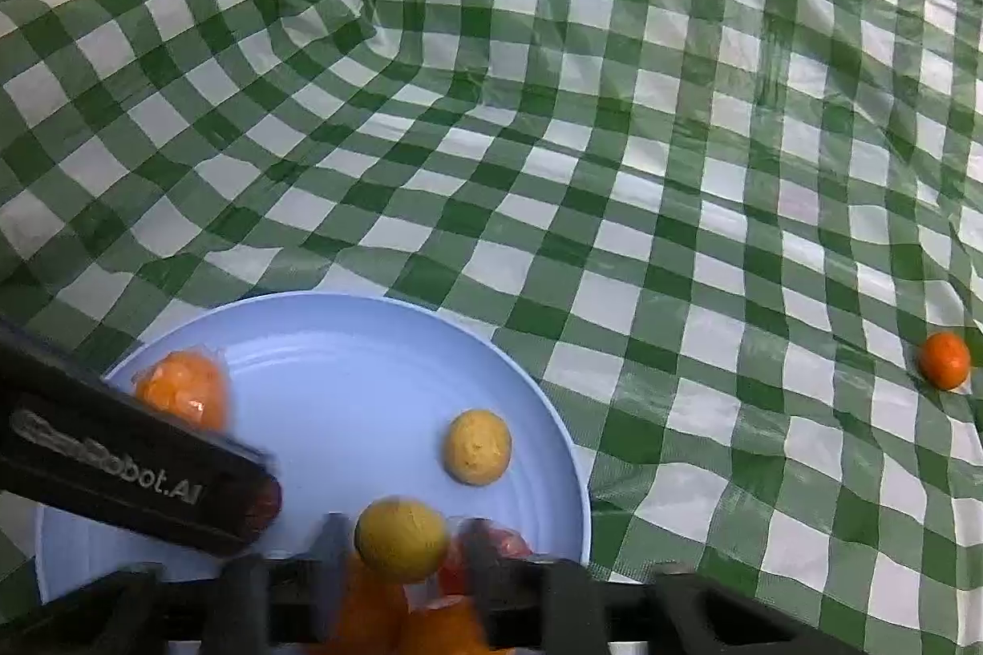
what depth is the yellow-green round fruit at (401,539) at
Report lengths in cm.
Approximately 13.5 cm.
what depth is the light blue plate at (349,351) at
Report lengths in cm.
Approximately 25.7 cm.
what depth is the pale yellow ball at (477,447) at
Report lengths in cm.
Approximately 21.6 cm.
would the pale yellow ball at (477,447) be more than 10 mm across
yes
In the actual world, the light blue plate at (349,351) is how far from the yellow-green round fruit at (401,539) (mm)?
The distance is about 134 mm.
